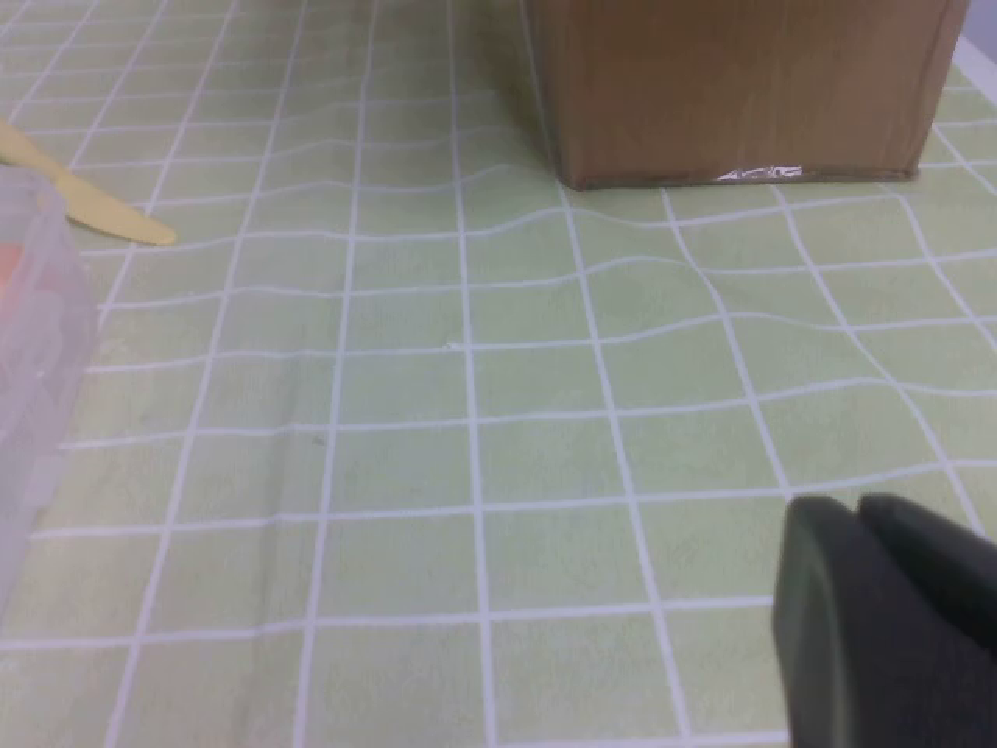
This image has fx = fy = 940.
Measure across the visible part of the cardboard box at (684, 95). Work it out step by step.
Actual span ≈ 21.3 cm
Opposite edges: (511, 95), (941, 95)
Apparent span = 941 - 511 = 430 px
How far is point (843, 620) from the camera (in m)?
0.085
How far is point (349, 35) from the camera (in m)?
0.585
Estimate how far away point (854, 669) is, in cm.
7.5
